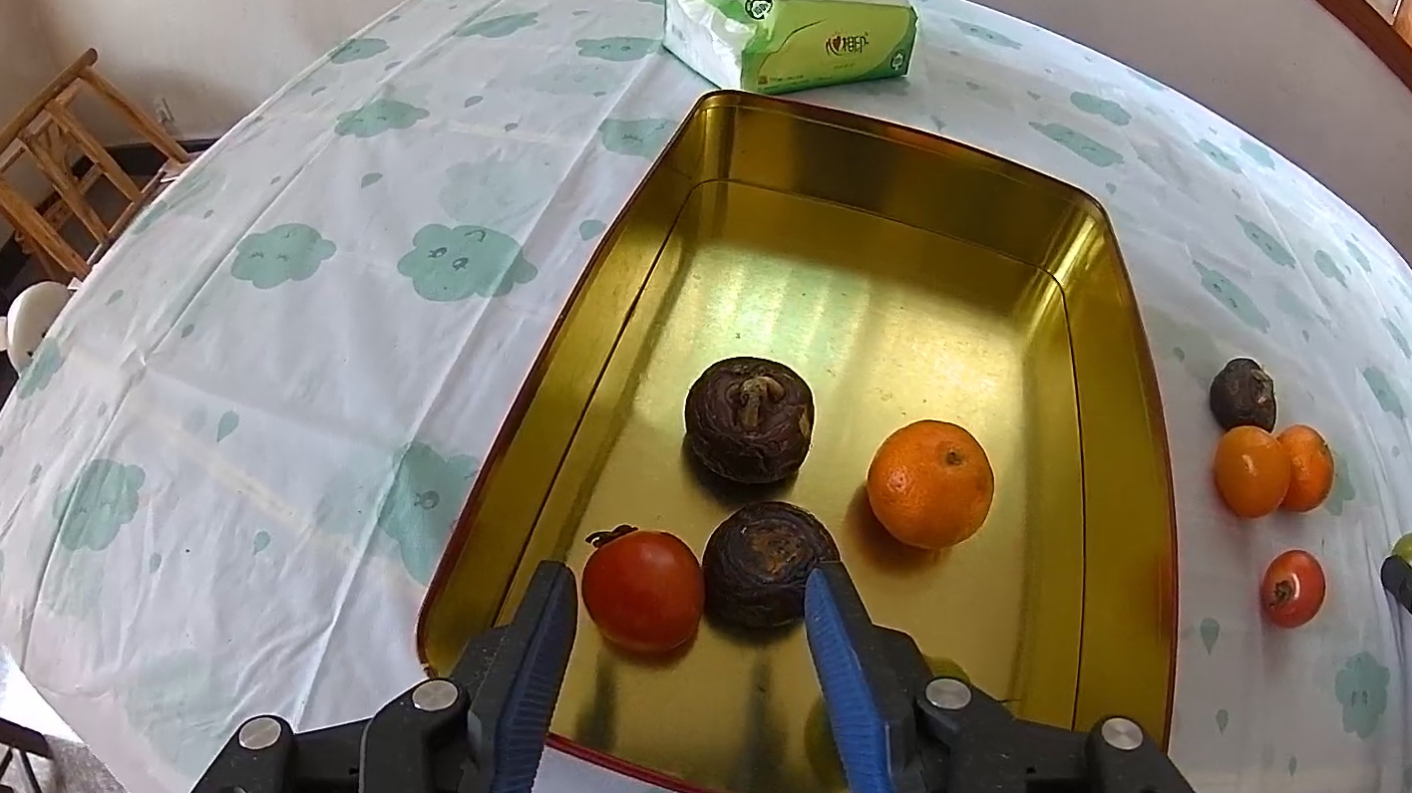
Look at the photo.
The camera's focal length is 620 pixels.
What gripper opening do I need for the dark brown fruit at pixel (747, 410)? Report lengths in metres. 0.038 meters.
Tell me how far into the scene the red tomato at pixel (642, 577) sits, measured from the camera. Report lengths in metres. 0.146 meters.
closer to camera: the dark brown fruit at pixel (747, 410) or the gold tin tray? The dark brown fruit.
How far is the gold tin tray at pixel (924, 275) to the dark brown fruit at pixel (747, 410)? Report lengths in metres. 0.122 meters.
